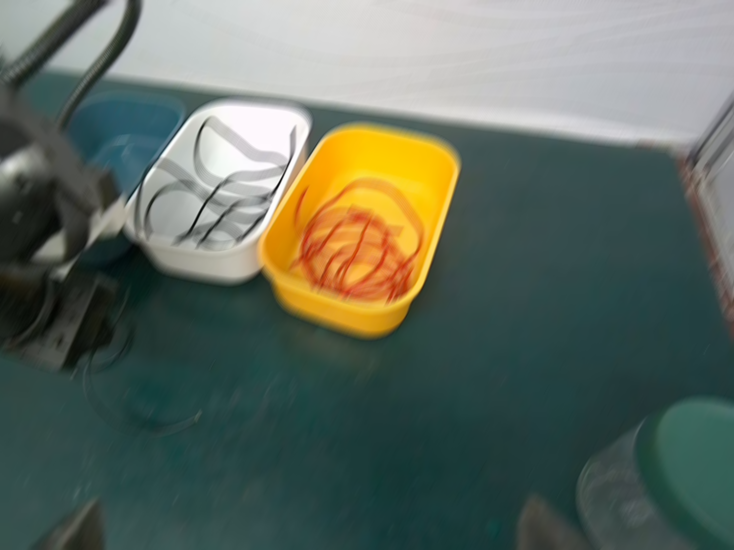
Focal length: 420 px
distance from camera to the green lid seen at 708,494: 24.5 cm
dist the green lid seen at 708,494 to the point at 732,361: 23.8 cm
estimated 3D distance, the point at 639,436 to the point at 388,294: 22.8 cm
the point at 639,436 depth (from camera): 28.2 cm
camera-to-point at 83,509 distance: 8.0 cm
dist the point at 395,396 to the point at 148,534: 22.8 cm
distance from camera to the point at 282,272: 44.3 cm
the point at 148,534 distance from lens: 30.2 cm
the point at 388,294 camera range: 44.3 cm
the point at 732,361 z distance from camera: 42.8 cm
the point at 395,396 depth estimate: 38.5 cm
